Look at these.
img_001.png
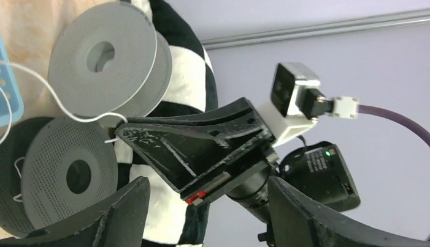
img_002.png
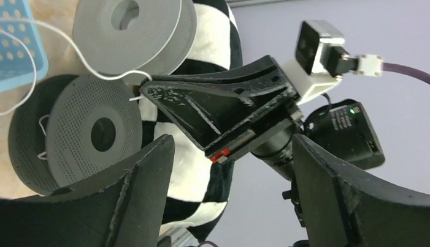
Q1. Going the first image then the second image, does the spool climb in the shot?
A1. Yes.

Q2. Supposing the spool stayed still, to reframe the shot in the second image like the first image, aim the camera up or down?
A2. Up.

